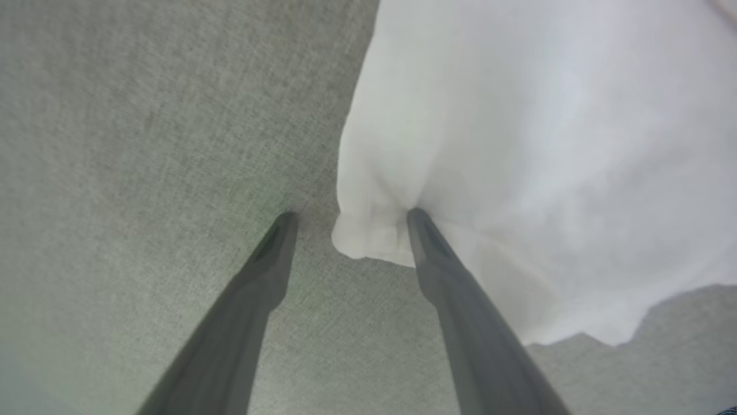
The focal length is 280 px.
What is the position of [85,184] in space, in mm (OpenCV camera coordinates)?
(-102, -5, 98)

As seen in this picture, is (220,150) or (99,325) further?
(99,325)

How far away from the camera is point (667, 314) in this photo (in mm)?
91

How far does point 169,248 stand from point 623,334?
0.169 m

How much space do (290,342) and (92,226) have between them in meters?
0.092

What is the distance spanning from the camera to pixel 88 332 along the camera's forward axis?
147mm

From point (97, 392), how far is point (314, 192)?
24.9cm

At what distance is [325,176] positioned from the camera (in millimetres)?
81

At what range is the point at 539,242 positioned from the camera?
9.4 cm

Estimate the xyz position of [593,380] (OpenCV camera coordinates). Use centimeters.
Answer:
(9.6, 7.6, 11.2)

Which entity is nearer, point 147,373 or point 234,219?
point 234,219

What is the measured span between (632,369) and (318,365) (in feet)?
0.429

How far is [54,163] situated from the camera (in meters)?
0.096

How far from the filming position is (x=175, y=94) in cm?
7.7

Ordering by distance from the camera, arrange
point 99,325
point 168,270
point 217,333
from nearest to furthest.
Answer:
point 217,333
point 168,270
point 99,325

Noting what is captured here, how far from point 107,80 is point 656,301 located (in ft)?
0.614

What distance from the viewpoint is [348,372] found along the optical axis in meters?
0.124

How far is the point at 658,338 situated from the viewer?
97 millimetres

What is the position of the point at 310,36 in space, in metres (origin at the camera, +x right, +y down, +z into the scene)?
(-0.013, -0.038, 0.065)

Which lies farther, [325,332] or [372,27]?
[325,332]

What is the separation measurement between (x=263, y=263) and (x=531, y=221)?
0.084m

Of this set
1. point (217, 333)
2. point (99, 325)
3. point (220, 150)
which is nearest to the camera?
point (217, 333)

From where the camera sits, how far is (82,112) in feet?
0.278
